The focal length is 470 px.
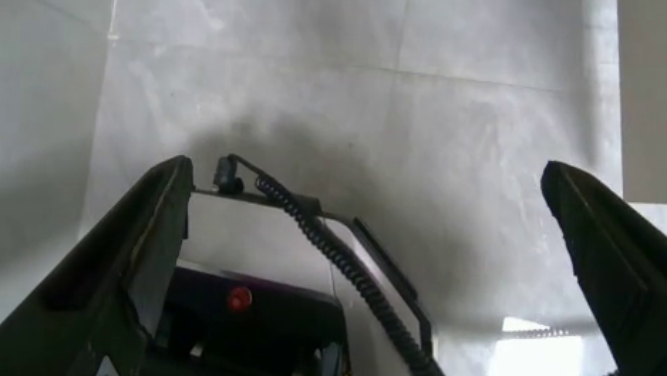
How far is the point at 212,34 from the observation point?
34.37 inches

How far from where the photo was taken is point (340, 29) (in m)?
0.82

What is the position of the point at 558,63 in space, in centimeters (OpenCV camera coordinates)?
(35.7, -19.8, 73.4)

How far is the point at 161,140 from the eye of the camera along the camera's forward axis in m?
0.90

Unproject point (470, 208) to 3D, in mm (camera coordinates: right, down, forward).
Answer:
(223, 34, 763)

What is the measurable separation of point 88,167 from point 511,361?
0.86 meters

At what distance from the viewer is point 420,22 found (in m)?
0.79

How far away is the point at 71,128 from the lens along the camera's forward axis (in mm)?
867

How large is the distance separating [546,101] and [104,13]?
0.81m

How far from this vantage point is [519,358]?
2.479 feet

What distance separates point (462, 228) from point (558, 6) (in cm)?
38.6

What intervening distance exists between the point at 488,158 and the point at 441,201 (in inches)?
4.04

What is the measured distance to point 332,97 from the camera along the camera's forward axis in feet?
2.68

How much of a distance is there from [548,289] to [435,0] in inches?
20.00

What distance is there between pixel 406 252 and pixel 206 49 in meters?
0.53

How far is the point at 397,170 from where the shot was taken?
789 mm

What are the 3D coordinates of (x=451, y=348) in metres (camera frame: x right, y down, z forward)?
(0.198, 0.269, 0.781)

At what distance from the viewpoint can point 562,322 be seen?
73.6 centimetres
